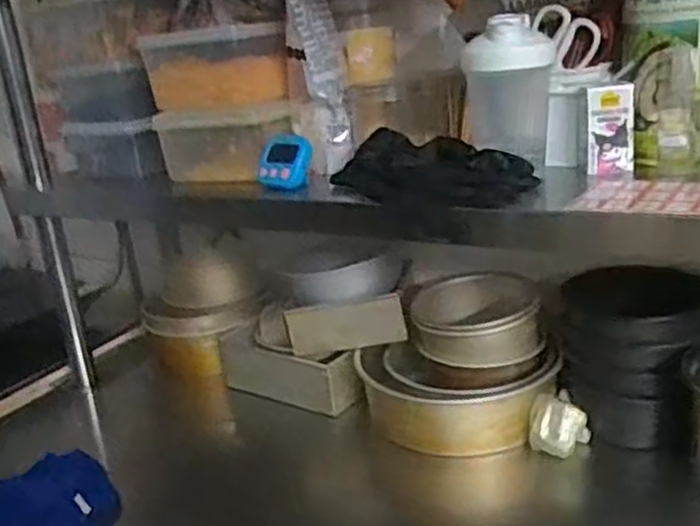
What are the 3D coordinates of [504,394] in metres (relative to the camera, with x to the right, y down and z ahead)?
(0.176, 0.150, 0.850)

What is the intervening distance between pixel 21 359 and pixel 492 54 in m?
1.106

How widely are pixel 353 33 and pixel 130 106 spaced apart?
321 mm

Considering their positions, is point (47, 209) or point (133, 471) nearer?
point (47, 209)

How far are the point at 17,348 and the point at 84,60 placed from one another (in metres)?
0.670

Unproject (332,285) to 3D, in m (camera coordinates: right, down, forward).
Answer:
(-0.023, 0.029, 0.975)

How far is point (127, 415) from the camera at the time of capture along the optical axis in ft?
4.270

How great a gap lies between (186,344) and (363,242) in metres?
0.315

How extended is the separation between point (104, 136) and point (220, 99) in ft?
0.762

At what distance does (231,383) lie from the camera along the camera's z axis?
1162mm

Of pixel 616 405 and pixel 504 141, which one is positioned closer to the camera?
pixel 504 141

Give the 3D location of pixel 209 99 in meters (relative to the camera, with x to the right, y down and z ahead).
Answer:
(-0.166, -0.193, 0.883)

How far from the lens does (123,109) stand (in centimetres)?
100.9

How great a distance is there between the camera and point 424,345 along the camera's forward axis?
3.053ft

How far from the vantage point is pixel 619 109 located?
74.2 cm

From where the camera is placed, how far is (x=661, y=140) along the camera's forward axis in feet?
2.449

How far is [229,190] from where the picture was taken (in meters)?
0.877

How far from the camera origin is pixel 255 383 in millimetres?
1184

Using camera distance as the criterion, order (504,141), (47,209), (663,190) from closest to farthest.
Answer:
(663,190) < (504,141) < (47,209)

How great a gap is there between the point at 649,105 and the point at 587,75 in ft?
0.226

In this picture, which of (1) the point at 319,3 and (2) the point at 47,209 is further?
(2) the point at 47,209

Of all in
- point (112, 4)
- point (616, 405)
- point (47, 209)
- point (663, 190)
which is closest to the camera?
point (663, 190)

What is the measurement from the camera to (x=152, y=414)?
52.55 inches
